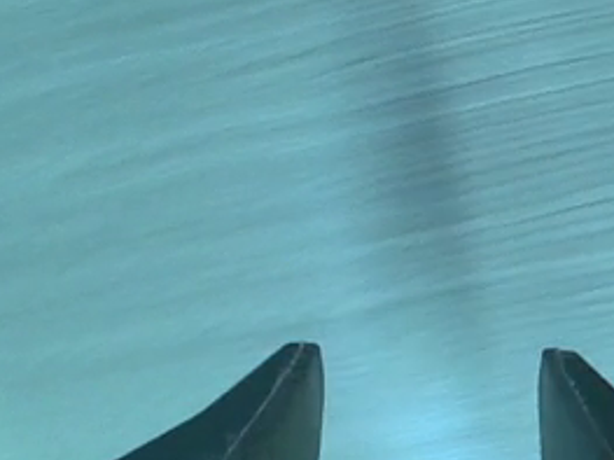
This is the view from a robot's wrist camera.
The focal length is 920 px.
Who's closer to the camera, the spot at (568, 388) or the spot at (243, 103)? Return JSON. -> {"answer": "spot at (568, 388)"}
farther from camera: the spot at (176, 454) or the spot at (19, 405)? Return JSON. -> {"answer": "spot at (19, 405)"}
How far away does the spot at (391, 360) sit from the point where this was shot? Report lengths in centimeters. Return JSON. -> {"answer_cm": 25.3}
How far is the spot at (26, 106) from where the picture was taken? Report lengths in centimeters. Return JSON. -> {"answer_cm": 26.9}
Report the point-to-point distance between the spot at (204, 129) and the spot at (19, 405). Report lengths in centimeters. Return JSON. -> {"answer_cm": 10.1}
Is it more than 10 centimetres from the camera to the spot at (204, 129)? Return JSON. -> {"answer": true}
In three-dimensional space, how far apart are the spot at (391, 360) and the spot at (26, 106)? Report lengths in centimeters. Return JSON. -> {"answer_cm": 12.4}
